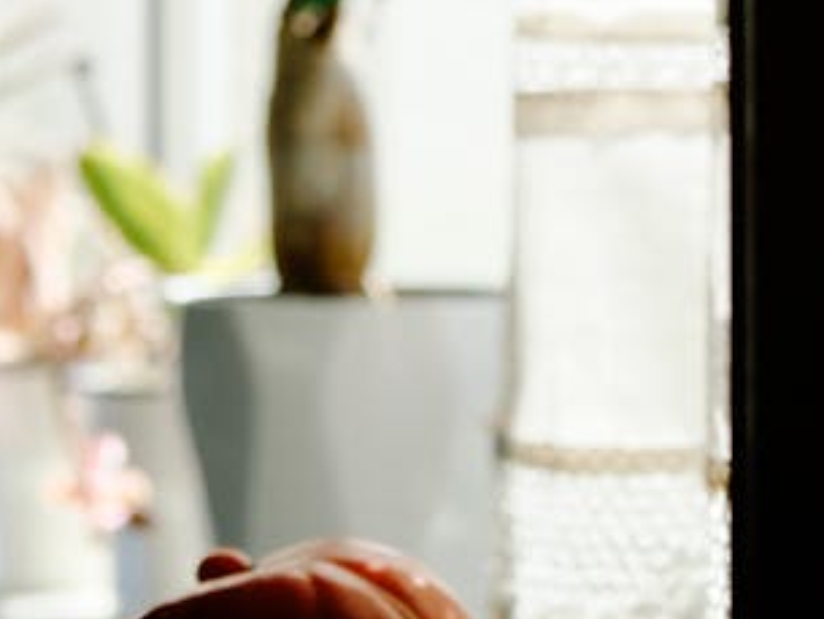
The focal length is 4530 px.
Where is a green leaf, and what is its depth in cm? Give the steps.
Position in the image: (144, 206)
Edge pixels: (87, 147), (195, 266)
Span in the image = √((195 − 87)² + (266 − 147)²) = 161 px
True span ≈ 7.0 cm
Depth = focal length × true span ÷ span in the image = 4530 × 7.0 ÷ 161 = 197.0 cm
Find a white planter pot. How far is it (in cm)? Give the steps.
Position in the image: (349, 423)
Edge pixels: (182, 363), (493, 471)
Span in the image = √((493 − 182)² + (471 − 363)²) = 329 px
True span ≈ 12.5 cm
Depth = focal length × true span ÷ span in the image = 4530 × 12.5 ÷ 329 = 172.1 cm
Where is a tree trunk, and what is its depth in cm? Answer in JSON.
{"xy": [317, 158], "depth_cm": 175.1}
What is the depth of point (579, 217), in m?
1.514
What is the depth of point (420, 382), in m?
1.726
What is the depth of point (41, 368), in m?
2.014
